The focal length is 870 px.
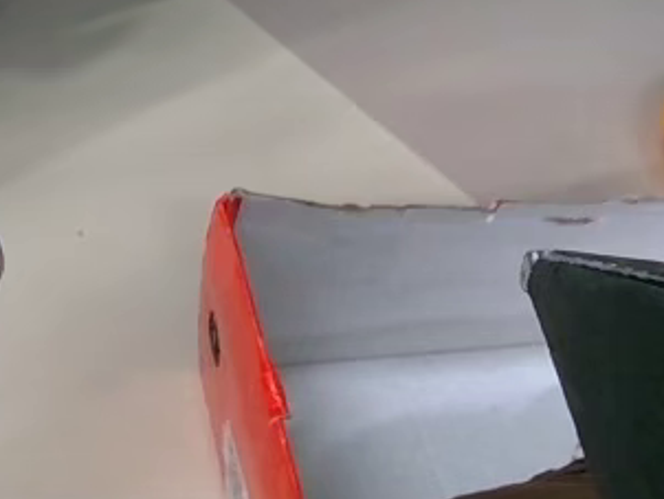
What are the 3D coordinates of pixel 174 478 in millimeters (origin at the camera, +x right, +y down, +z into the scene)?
(-48, 70, 264)

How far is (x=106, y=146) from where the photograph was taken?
1.264ft

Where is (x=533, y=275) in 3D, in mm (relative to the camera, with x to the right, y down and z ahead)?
(25, 3, 112)

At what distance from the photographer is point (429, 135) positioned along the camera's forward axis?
43.7 centimetres

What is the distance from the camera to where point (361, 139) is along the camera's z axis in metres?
0.423

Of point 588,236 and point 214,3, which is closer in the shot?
point 588,236

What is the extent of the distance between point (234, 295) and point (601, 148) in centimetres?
28.1

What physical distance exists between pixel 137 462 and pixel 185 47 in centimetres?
26.1

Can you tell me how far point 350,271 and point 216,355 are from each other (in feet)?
0.172

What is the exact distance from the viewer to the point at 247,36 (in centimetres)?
47.4

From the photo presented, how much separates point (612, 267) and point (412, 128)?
352mm

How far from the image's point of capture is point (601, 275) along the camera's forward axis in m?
0.095

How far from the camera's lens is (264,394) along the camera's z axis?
0.200 metres

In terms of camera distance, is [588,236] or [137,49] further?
[137,49]

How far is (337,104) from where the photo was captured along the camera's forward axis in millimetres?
442

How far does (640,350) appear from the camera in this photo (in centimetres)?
8.6

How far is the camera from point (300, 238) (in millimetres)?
266

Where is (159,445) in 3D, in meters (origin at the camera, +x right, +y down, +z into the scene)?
(-0.054, 0.062, 0.271)

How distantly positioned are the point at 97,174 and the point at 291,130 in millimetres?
99

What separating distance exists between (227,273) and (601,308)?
0.154 metres
